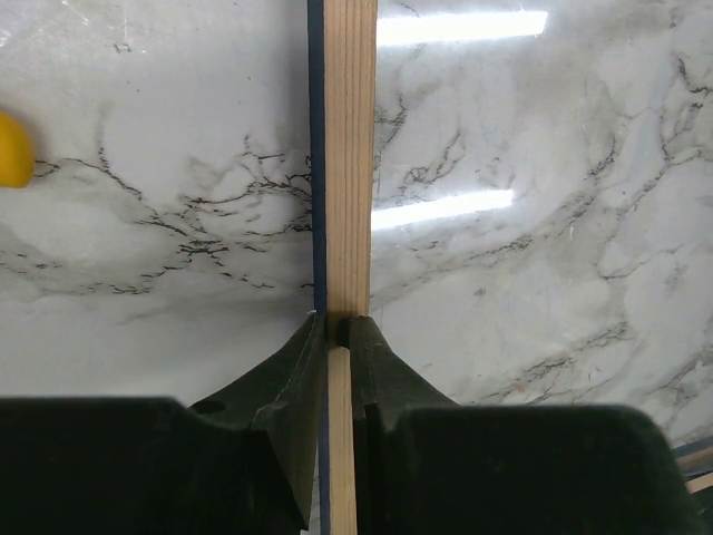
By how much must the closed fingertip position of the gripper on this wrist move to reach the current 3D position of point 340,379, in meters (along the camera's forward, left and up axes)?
(0.004, 0.000, -0.019)

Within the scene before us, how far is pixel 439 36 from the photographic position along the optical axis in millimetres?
144

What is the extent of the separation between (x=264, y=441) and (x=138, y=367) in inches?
4.81

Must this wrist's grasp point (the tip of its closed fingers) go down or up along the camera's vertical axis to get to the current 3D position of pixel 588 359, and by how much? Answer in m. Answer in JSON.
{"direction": "down", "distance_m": 0.028}

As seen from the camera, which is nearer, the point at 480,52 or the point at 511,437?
the point at 511,437

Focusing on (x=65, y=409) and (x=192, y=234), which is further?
(x=192, y=234)

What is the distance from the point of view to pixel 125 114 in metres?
0.12

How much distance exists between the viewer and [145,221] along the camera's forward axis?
0.442 feet

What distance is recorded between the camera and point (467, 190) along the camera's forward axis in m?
0.17

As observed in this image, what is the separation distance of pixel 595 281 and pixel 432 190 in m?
0.11

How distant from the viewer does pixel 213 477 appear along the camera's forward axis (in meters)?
0.04

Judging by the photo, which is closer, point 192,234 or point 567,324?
point 192,234

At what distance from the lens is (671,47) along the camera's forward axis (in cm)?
17.8

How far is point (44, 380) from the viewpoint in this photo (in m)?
0.14

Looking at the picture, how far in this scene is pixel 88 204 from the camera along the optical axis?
0.13 meters

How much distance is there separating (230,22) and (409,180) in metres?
0.08

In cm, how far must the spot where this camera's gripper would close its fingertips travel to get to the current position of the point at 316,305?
1.6

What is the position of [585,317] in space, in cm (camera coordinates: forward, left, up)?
(22.2, -11.6, -2.3)

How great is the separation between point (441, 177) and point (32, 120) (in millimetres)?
128

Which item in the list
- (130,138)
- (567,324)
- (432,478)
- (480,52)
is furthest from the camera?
(567,324)

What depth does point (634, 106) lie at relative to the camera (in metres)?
0.18

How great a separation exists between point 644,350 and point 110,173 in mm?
279

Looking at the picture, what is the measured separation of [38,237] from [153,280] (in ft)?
0.11

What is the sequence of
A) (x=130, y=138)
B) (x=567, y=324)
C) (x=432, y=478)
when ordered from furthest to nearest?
(x=567, y=324) → (x=130, y=138) → (x=432, y=478)

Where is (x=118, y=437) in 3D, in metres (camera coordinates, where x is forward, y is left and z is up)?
(0.032, 0.018, -0.012)

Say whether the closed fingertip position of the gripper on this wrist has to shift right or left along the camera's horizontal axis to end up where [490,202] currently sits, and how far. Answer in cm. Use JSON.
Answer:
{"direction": "right", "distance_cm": 5.9}

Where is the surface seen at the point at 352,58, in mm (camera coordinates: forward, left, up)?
(123, 2, 61)
